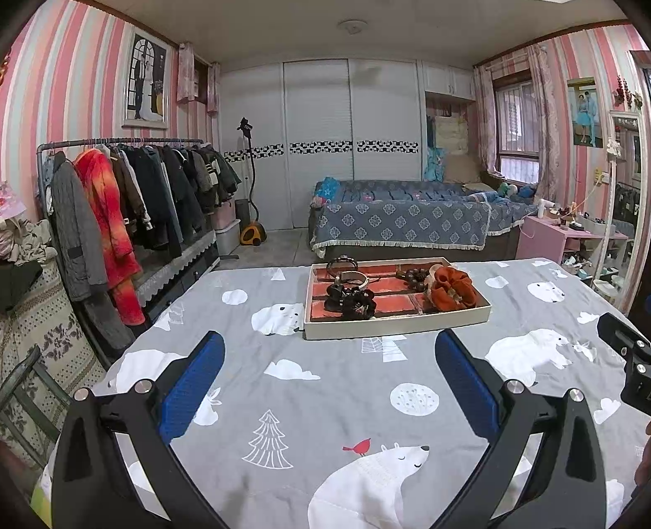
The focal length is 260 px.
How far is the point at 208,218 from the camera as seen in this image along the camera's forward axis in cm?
270.5

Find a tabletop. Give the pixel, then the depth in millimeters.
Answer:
(329, 396), 298 millimeters

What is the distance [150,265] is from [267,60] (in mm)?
3176

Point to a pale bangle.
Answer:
[349,277]

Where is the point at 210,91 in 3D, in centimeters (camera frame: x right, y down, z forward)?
(-160.9, -239.2, 270.7)

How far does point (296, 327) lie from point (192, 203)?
168.5 cm

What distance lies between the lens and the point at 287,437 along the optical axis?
0.24 meters

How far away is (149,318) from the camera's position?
55.45 inches

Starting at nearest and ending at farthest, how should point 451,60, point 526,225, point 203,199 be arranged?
point 526,225, point 203,199, point 451,60

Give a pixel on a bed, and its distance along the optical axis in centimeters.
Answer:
[403,221], 169.0 centimeters

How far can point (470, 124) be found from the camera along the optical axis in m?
3.14

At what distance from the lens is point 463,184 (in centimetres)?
322.6

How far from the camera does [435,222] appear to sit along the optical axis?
1.69 m

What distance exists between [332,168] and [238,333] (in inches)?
133.91

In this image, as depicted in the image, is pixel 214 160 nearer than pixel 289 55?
Yes

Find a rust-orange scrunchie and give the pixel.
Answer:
(451, 286)

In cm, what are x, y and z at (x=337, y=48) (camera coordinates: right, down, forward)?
(15.7, -301.5, 266.1)

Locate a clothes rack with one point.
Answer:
[121, 204]

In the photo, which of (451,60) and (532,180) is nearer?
(532,180)

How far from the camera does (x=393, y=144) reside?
330.7cm

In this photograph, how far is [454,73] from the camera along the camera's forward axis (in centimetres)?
275.1

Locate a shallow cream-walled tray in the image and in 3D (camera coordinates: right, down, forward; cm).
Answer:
[395, 323], at (11.1, 9.4, 39.2)

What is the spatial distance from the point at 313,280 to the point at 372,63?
3.73 metres
